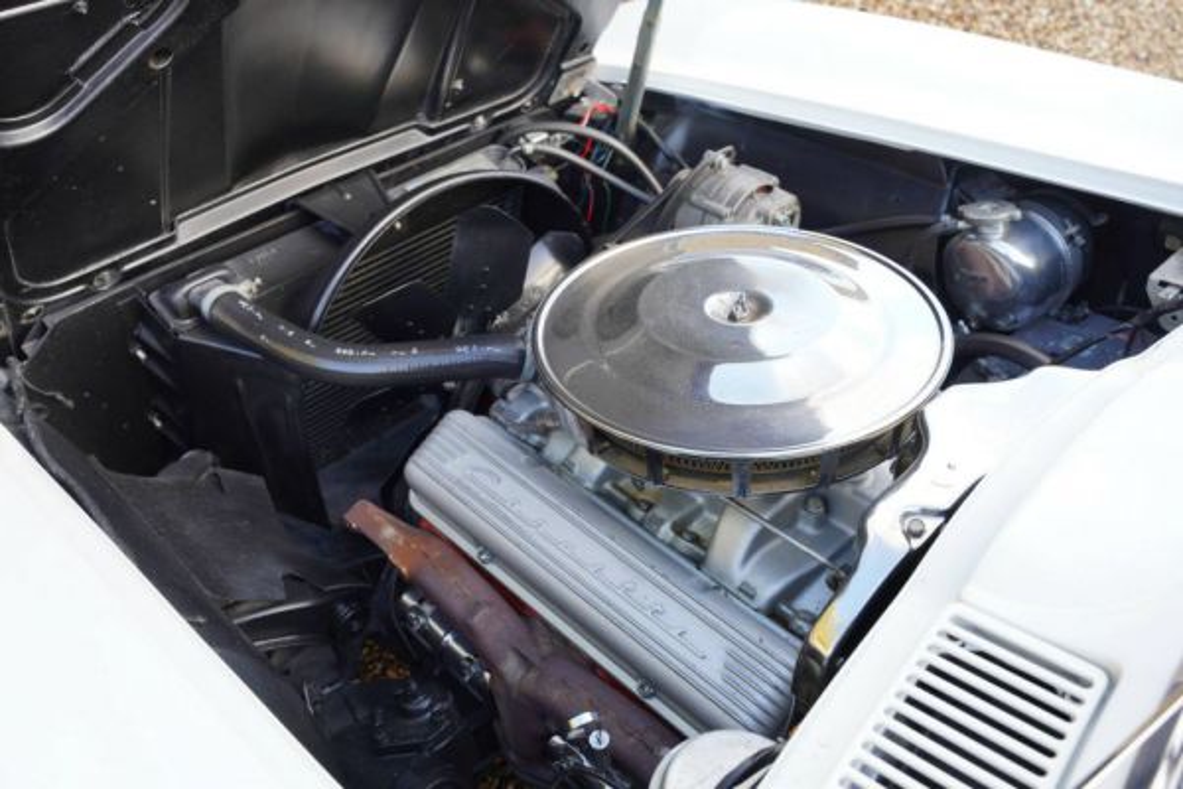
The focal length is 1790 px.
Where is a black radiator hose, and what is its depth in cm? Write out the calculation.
Location: (351, 354)
Endpoints: (190, 298), (521, 373)
Size in pixels = √((521 − 190)² + (373 − 298)²) = 339 px
Actual size ≈ 34.4 cm
Depth = focal length × actual size / size in pixels = 1790 × 34.4 / 339 = 181.6 cm
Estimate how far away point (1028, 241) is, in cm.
207.7
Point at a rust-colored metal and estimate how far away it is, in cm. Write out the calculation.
Location: (515, 651)
Endpoints: (353, 505), (649, 774)
Size in pixels = √((649 − 353)² + (774 − 505)²) = 400 px
Actual size ≈ 40.2 cm
Depth = focal length × actual size / size in pixels = 1790 × 40.2 / 400 = 179.9 cm
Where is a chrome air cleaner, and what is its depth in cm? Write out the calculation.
Location: (744, 356)
Endpoints: (535, 352), (949, 359)
Size in pixels = √((949 − 535)² + (359 − 352)²) = 414 px
Actual size ≈ 39.5 cm
Depth = focal length × actual size / size in pixels = 1790 × 39.5 / 414 = 170.8 cm
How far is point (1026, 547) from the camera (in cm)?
149.7
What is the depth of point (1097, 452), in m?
1.579
